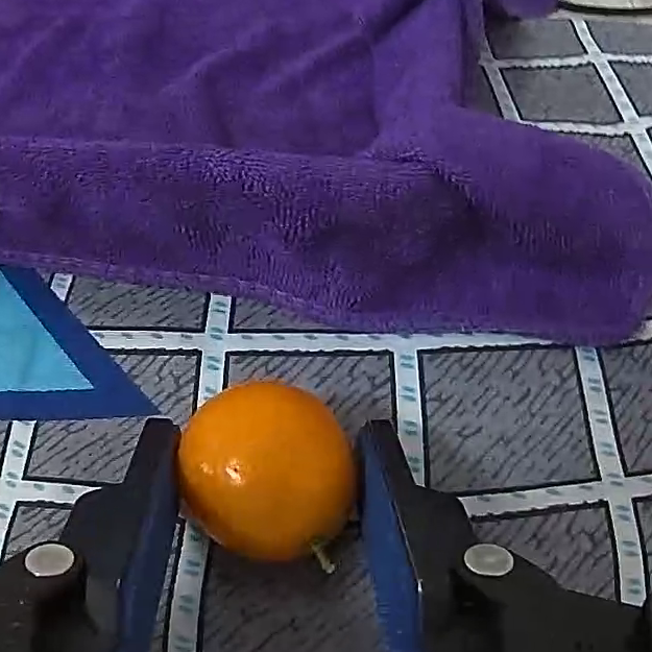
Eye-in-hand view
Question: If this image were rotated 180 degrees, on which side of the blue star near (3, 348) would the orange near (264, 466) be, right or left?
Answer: left

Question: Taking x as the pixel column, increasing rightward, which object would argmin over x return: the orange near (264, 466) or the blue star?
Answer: the blue star

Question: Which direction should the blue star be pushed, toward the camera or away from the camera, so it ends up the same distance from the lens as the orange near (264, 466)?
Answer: toward the camera

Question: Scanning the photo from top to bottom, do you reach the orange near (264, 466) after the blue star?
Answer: yes

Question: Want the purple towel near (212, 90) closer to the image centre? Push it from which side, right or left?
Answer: left

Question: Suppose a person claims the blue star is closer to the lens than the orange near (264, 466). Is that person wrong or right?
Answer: wrong

